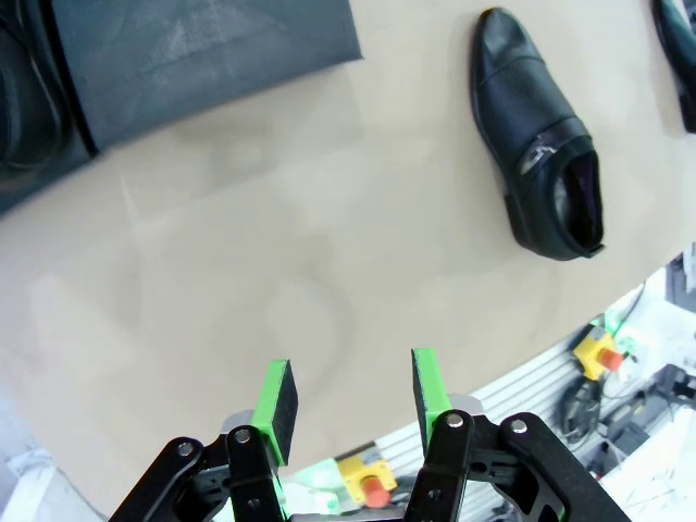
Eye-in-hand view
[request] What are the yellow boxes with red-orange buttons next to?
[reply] The beige table
[request] Now determine: the spot at (207, 50) or the spot at (153, 211), which is farther from the camera? Answer in a sentence.
[reply] Of the spot at (207, 50) and the spot at (153, 211), the one sitting further away is the spot at (153, 211).
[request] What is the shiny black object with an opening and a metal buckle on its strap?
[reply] A dress shoe
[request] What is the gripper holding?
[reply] Nothing
